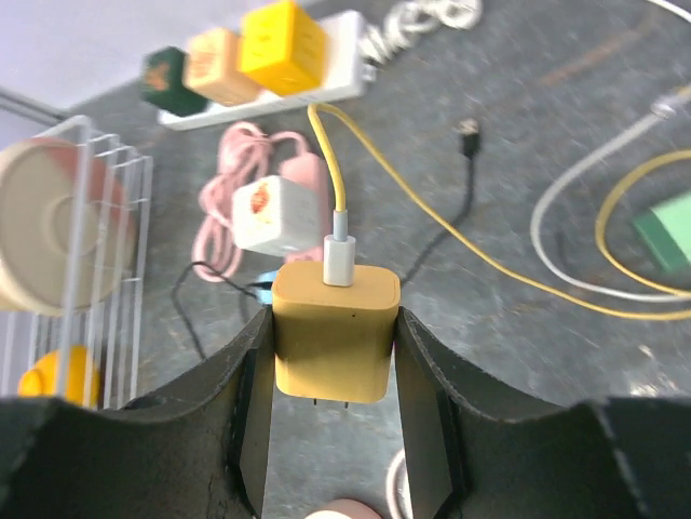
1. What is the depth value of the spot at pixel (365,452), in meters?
Estimated at 0.379 meters.
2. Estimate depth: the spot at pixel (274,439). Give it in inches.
Roughly 17.0 inches.
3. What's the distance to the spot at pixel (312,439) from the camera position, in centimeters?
It's about 40.9 centimeters away.
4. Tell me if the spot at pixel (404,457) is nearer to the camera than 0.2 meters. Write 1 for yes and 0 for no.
0
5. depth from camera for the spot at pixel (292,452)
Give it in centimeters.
Roughly 41.9 centimeters from the viewpoint.
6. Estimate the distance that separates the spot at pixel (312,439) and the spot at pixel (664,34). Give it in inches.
They're about 17.3 inches apart.
